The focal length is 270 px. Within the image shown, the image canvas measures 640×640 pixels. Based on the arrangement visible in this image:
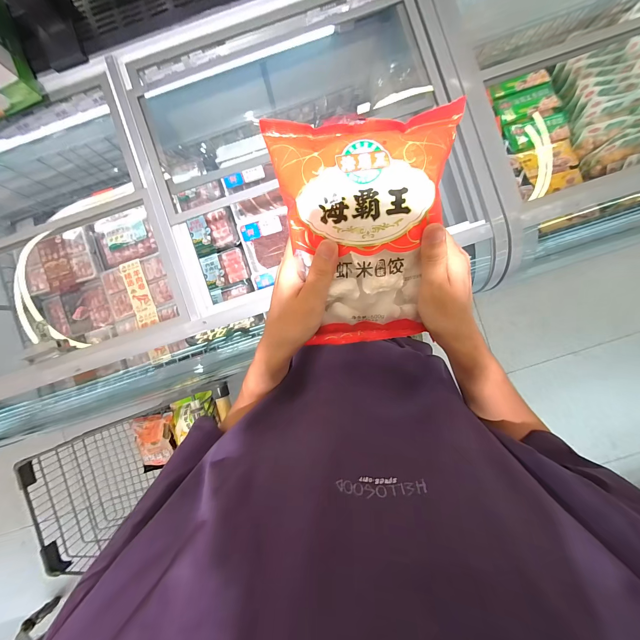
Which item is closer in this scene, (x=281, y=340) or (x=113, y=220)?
(x=281, y=340)

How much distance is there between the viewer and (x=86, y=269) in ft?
2.897

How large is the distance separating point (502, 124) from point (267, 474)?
51.11 inches

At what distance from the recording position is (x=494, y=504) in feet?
0.626

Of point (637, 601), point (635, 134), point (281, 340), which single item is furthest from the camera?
point (635, 134)

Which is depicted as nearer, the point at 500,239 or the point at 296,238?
the point at 296,238

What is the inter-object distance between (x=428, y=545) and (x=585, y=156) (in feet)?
4.373

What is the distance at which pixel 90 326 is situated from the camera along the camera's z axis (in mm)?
917

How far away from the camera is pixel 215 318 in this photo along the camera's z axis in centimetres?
63.8

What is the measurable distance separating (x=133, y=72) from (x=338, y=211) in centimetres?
78.8

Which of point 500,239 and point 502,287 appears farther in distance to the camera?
point 502,287

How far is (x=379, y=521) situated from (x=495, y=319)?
58.15 inches

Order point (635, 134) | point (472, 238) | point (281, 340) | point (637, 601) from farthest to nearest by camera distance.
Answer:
1. point (635, 134)
2. point (472, 238)
3. point (281, 340)
4. point (637, 601)

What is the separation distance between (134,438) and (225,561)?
1.146 metres

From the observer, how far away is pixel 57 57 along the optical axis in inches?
24.29

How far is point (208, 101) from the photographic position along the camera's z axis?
76.8 cm

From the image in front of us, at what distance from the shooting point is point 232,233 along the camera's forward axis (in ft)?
2.933

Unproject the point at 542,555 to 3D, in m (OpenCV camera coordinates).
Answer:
(0.138, 0.146, 0.167)

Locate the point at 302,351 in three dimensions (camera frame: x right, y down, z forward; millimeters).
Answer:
(-25, 46, 389)

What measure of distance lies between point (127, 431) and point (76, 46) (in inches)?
45.57

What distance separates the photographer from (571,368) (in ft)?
4.626

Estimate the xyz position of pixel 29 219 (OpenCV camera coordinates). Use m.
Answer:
(-1.003, -0.348, 0.932)

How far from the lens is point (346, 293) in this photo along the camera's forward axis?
0.905ft
